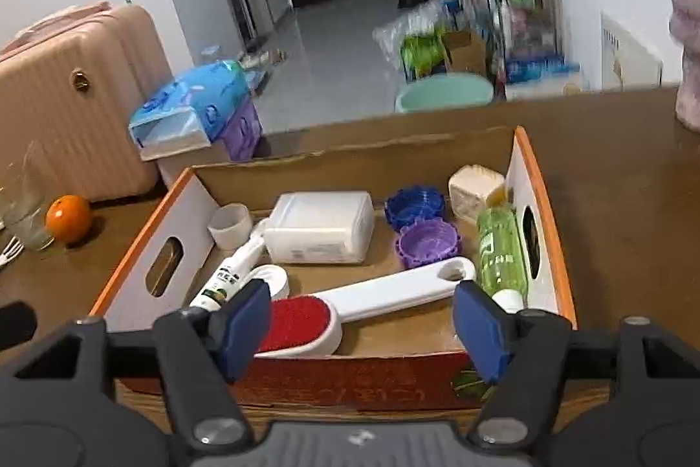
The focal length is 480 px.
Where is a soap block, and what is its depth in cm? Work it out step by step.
Location: (475, 189)
Edge pixels: (451, 208), (499, 173)
Size in the image = sqrt((499 - 451)^2 + (208 - 173)^2) = 59 px
Real size: about 5.0 cm
Depth = focal length * real size / size in the image = 480 * 5.0 / 59 = 40.7 cm
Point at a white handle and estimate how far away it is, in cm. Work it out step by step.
Location: (420, 285)
Edge pixels: (333, 308), (475, 271)
Size in the image = sqrt((475 - 333)^2 + (308 - 271)^2) = 147 px
Real size: about 10.5 cm
Depth = focal length * real size / size in the image = 480 * 10.5 / 147 = 34.3 cm
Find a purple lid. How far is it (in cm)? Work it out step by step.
Location: (427, 241)
Edge pixels: (395, 250), (457, 232)
Size in the image = sqrt((457 - 395)^2 + (250 - 232)^2) = 65 px
Real size: about 5.0 cm
Depth = focal length * real size / size in the image = 480 * 5.0 / 65 = 36.9 cm
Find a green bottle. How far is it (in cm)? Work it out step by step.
Location: (503, 268)
Edge pixels: (478, 259), (524, 259)
Size in the image = 524 - 478 = 46 px
Real size: about 3.3 cm
Depth = focal length * real size / size in the image = 480 * 3.3 / 46 = 34.4 cm
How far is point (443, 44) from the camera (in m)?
2.370
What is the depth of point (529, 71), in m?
1.753
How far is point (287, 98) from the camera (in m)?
2.800
